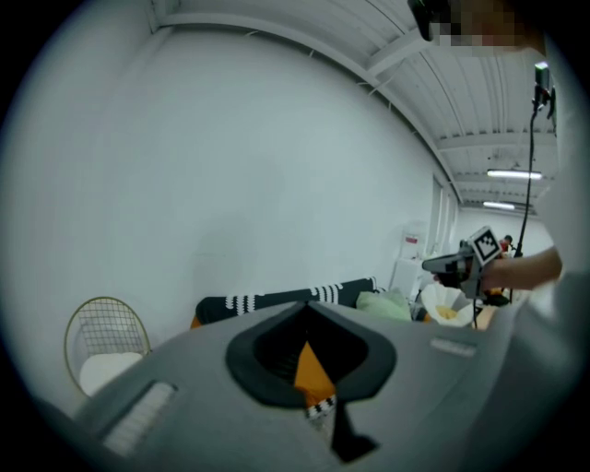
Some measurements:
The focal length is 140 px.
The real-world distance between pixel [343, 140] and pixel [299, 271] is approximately 115.8 cm.
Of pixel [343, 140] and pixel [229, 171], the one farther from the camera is pixel [343, 140].
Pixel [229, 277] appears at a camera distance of 84.5 cm.
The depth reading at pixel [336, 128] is 98.2 cm.
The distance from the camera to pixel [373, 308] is 102.2 cm.
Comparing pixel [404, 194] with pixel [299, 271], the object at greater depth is pixel [404, 194].
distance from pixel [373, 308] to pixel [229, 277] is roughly 116.3 cm
